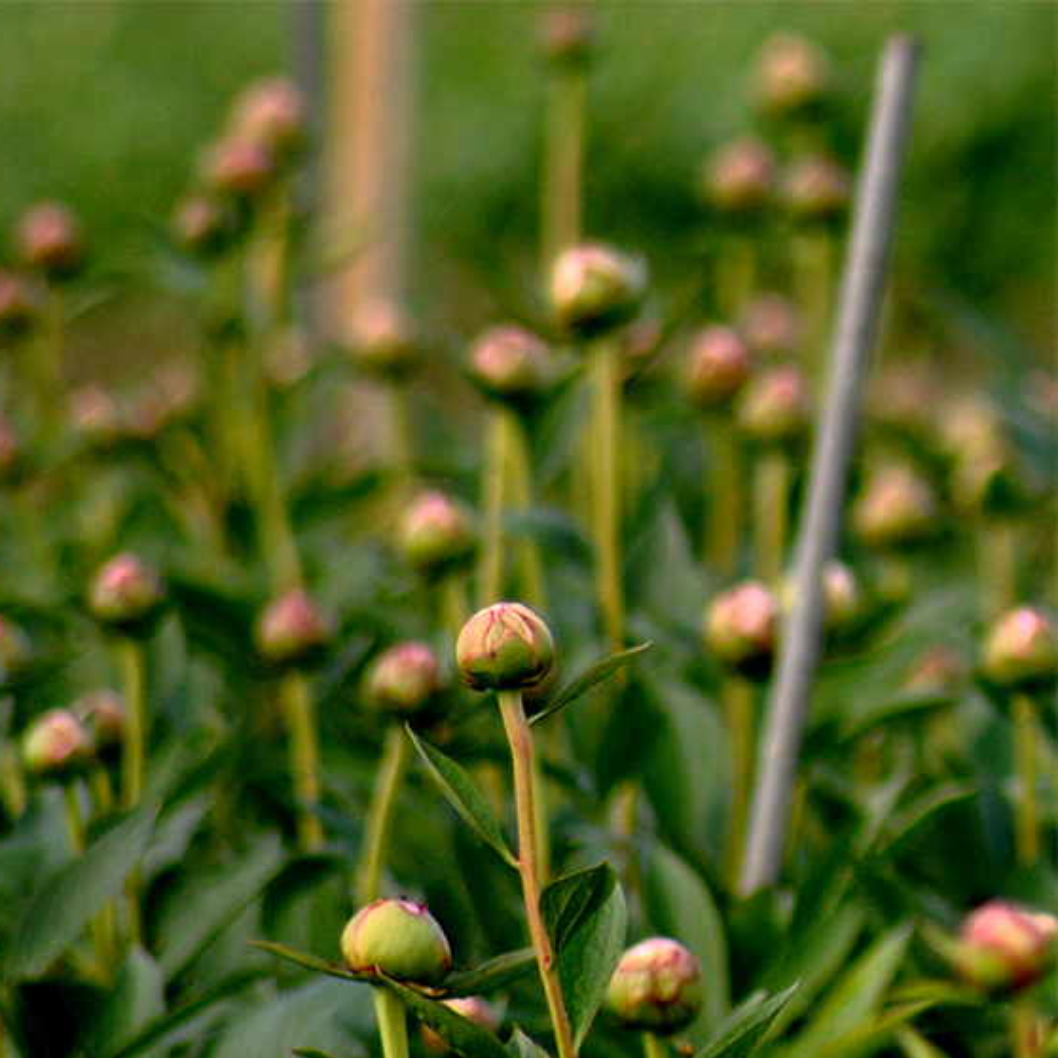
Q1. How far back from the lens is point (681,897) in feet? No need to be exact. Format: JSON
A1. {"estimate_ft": 4}

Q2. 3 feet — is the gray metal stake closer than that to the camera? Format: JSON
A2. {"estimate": false}

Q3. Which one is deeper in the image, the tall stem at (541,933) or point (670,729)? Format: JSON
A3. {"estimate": "point (670,729)"}

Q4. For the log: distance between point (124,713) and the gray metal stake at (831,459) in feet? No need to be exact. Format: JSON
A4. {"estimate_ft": 1}

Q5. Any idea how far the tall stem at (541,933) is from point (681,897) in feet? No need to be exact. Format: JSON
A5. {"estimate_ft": 1}

